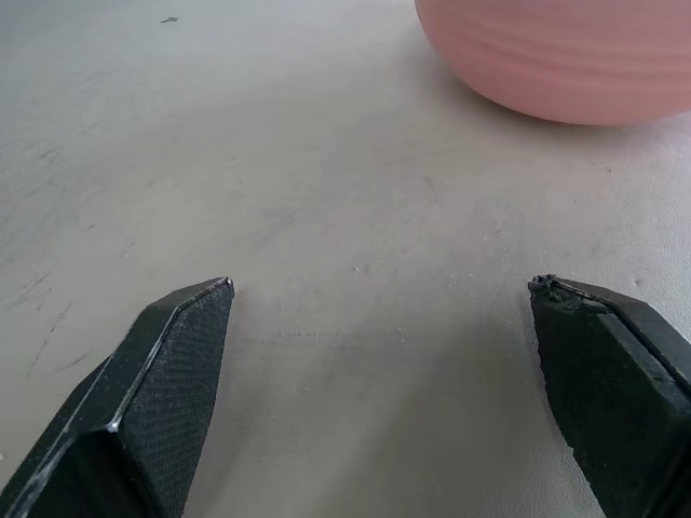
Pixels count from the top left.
Q: Tell me how far into the scene point (580, 392) sits, measured from the camera. [centimetres] A rough figure will do. Use a full sentence.
A: The range from the camera to point (580, 392) is 8 centimeters.
Q: So how far away from us is point (513, 473) in this picture (centimetres)? A rough figure will do. Use a full sentence.
A: The range from the camera to point (513, 473) is 8 centimeters.
Q: Who is nearer to the camera, point (307, 109) or point (371, 228)? Use a full sentence.
A: Of point (371, 228) and point (307, 109), the one nearer the lens is point (371, 228).
Q: Hey, which is nearer the camera, point (50, 256) or point (542, 339)? Use a full sentence.
A: Weighing point (50, 256) against point (542, 339) for camera distance, the nearer is point (542, 339).
